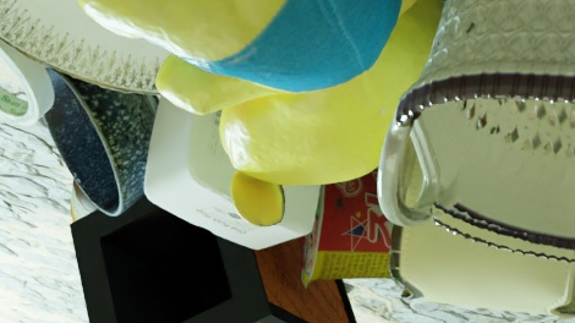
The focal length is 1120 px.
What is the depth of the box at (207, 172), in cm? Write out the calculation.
Edges: (149, 144), (314, 221)
Physical size ≈ 12.0 cm
Apparent size = sqrt((314 - 149)^2 + (221 - 144)^2) = 182 px
Distance = focal length * physical size / apparent size = 1120 * 12.0 / 182 = 73.8 cm
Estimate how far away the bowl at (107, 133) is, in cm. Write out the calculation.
Edges: (48, 68), (119, 214)
Physical size ≈ 11.1 cm
Apparent size = sqrt((119 - 48)^2 + (214 - 68)^2) = 162 px
Distance = focal length * physical size / apparent size = 1120 * 11.1 / 162 = 76.7 cm
